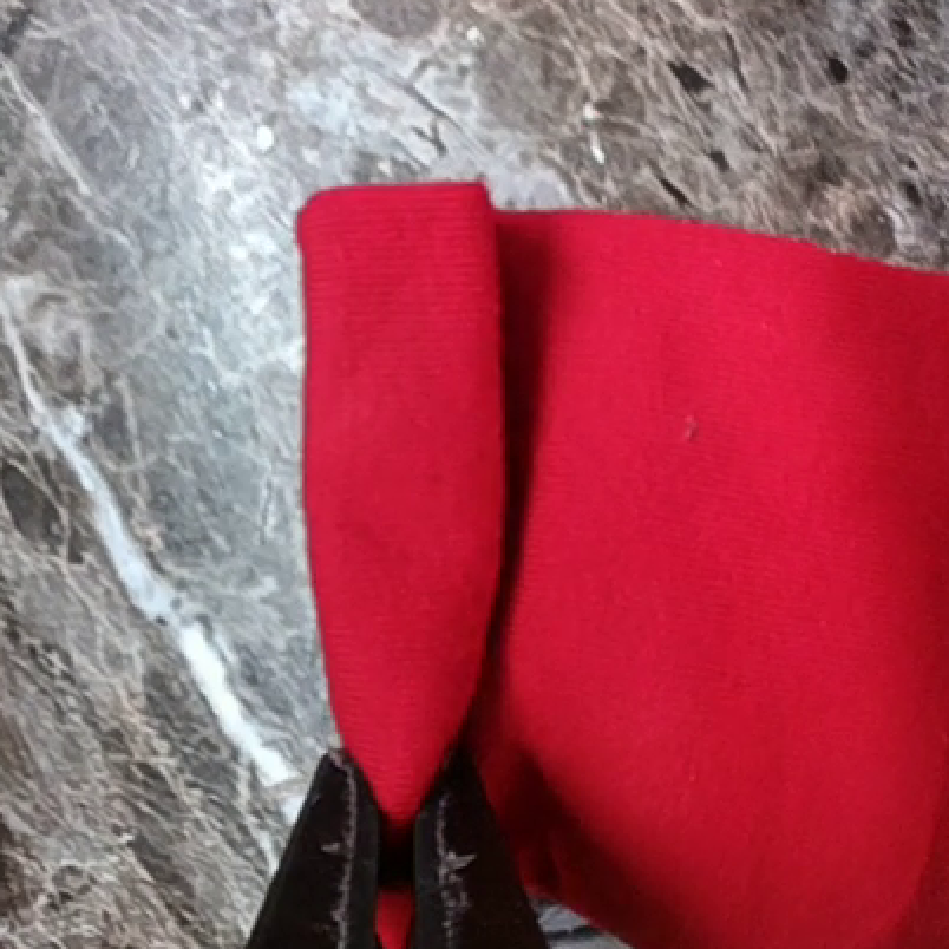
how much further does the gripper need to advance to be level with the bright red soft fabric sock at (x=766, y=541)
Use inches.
About 0.4 in along the axis.
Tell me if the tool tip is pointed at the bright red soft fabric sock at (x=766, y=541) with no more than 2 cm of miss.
no
